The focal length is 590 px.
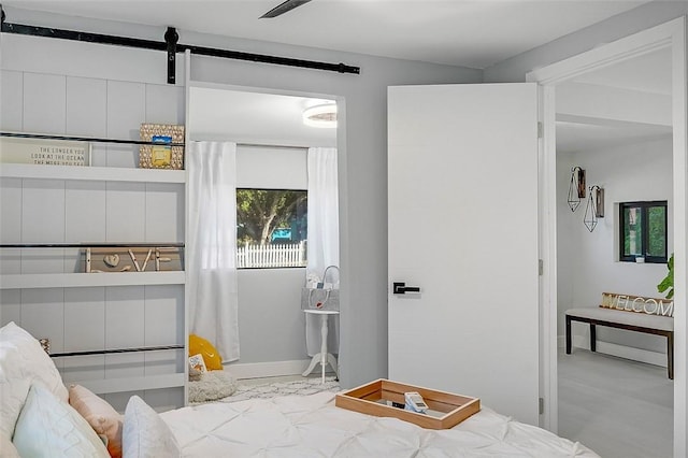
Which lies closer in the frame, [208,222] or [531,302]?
[531,302]

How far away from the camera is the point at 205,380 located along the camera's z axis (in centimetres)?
518

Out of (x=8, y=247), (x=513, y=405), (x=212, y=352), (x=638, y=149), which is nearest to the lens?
(x=8, y=247)

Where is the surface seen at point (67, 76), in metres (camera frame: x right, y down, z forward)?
(-1.49, -0.82, 3.17)

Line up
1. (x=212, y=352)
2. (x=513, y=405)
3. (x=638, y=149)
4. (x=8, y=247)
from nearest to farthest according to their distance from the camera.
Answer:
(x=8, y=247) < (x=513, y=405) < (x=212, y=352) < (x=638, y=149)

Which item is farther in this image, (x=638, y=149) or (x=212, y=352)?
(x=638, y=149)

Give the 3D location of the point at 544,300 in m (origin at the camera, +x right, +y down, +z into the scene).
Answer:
(1.28, 0.46, 3.76)

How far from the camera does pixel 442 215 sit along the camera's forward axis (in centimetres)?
379

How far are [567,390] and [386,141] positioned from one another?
3.06 meters

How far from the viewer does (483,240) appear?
3.76m

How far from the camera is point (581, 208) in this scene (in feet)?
25.3

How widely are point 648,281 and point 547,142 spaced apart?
4.01 metres

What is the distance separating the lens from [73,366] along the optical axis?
314 cm

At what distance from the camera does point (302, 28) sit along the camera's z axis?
3412 millimetres

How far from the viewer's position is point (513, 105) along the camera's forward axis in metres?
3.74

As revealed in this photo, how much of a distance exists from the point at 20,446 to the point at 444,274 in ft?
9.06

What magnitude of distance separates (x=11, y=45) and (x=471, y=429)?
9.55 feet

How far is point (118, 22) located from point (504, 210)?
2539 millimetres

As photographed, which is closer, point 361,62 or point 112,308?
point 112,308

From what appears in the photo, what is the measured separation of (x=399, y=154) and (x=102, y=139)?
178 centimetres

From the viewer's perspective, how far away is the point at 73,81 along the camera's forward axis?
3182 millimetres

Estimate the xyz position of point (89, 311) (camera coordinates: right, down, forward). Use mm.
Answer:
(-1378, 446, 3195)

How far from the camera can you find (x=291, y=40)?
3.62 meters
